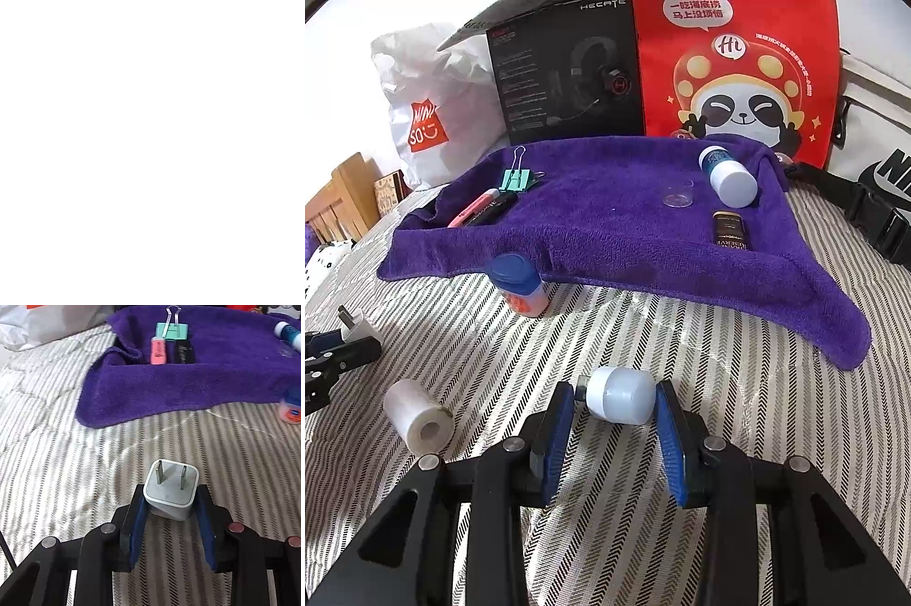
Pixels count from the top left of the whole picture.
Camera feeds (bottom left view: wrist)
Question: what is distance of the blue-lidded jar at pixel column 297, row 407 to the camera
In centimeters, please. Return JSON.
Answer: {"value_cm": 15}

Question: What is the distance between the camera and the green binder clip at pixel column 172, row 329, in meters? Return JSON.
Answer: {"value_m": 0.25}

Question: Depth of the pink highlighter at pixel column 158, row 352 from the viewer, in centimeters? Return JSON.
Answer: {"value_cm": 21}

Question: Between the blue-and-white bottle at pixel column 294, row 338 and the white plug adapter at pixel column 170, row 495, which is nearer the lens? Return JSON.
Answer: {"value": "white plug adapter"}

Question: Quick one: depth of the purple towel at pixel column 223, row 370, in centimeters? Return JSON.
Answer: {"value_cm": 16}

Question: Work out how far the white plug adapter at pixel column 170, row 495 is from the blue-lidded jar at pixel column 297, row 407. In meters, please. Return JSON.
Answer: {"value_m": 0.14}

